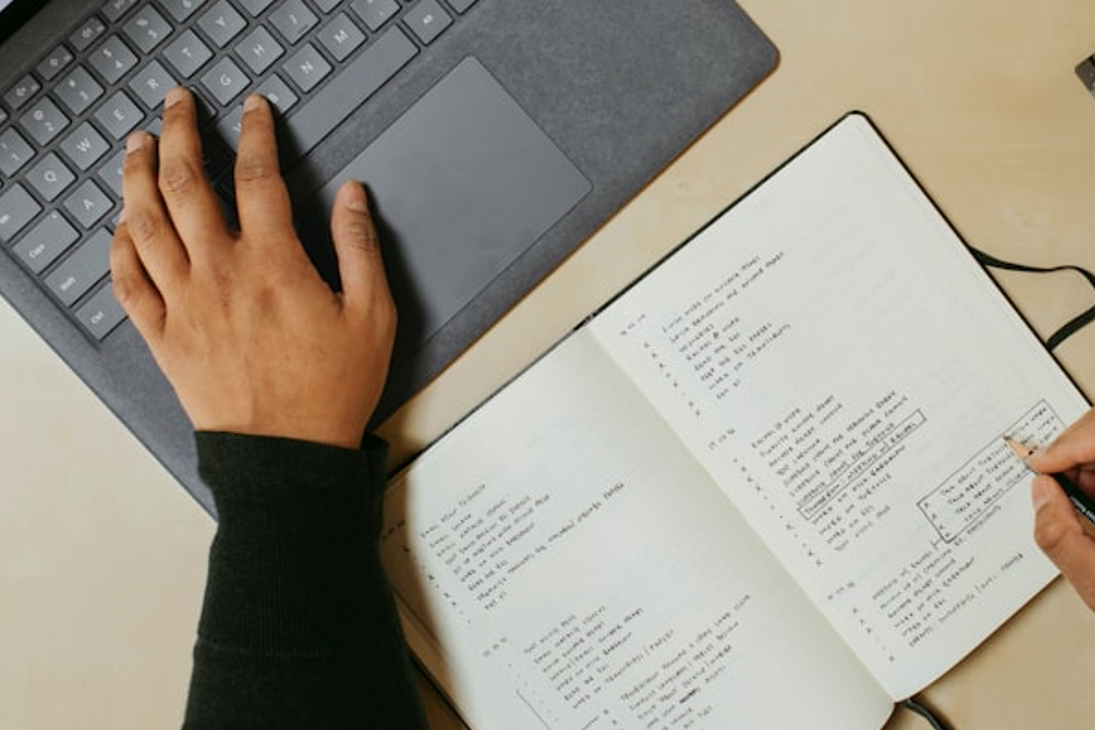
From this vantage point, how far off is the laptop keyboard in mm? No need to be exact. Return JSON. -> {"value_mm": 637}
How far is the keyboard key at (347,91) from me, looking through this camera in mm? No need to be exact. Return JSON. -> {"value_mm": 642}
Say the depth of the spot at (21,133). Answer in mm. No need to be exact. Return JSON. -> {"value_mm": 632}
distance from camera to the spot at (1003,419) in mm? No need to be exact. Return JSON. -> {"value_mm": 665}
The spot at (688,598) is how far from the camera in mm? No need to be exact. Return JSON. -> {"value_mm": 662}
How far is the spot at (690,157) from where the picture was taken in mm? No need to be exact. Return JSON. -> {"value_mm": 667}
